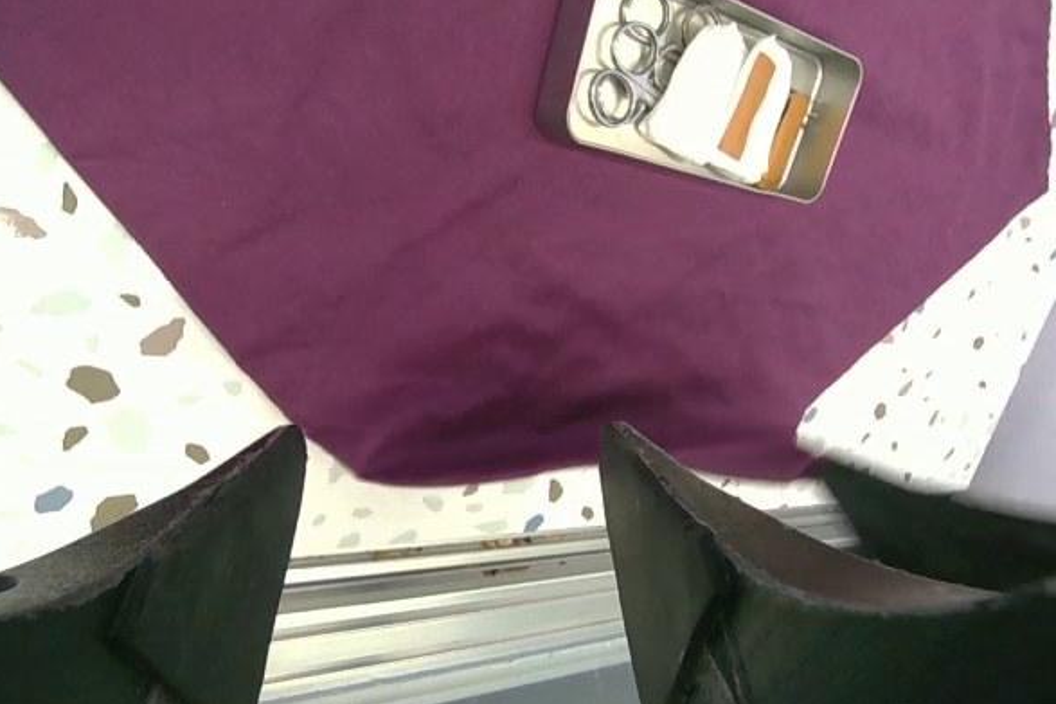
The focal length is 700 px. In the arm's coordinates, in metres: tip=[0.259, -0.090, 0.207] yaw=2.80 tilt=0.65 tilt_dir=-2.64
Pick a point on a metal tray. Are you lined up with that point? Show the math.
Metal tray: at (698, 76)
Where the gripper would land if lowered straight down: (272, 227)
Error right in the image ≈ 0.225 m
Error up in the image ≈ 0.061 m
Image right, in the arm's axes = (cos(yaw), sin(yaw)) = (cos(2.80), sin(2.80)) = (-0.942, 0.335)
Image up, in the arm's axes = (-sin(yaw), cos(yaw)) = (-0.335, -0.942)
Move = error right · image right + error up · image up = 0.225 · (-0.942, 0.335) + 0.061 · (-0.335, -0.942) = (-0.232, 0.018) m
Goal = tip + move = (0.259, -0.090) + (-0.232, 0.018) = (0.027, -0.072) m
Distance to move = √((-0.232)² + 0.018²) = 0.233 m
Lined up (within 0.02 m)? 0.233 ≥ 0.02, so no
